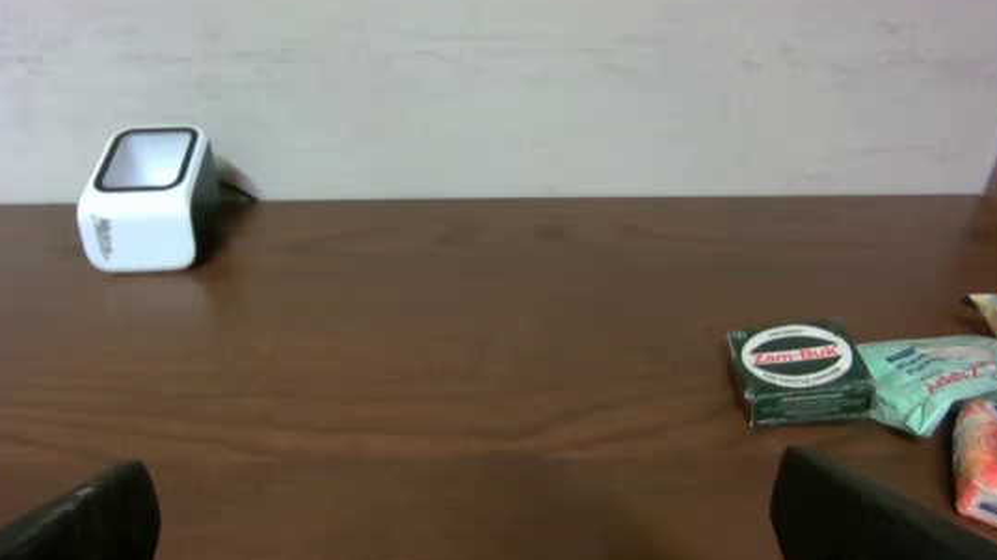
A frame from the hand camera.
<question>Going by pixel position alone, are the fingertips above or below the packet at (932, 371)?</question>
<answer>below</answer>
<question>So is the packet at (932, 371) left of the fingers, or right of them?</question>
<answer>right</answer>
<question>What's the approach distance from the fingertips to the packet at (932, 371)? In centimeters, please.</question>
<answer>approximately 21.9 centimeters</answer>
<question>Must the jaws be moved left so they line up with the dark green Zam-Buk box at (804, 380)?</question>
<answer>no</answer>
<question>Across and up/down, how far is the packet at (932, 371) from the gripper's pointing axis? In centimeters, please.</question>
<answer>right 27.0 centimeters, down 11.1 centimeters</answer>
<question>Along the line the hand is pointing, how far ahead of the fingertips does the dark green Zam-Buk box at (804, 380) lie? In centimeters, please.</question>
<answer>approximately 21.2 centimeters</answer>
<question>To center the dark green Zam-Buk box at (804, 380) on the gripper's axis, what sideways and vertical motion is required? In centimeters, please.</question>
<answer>right 19.3 centimeters, down 11.2 centimeters</answer>
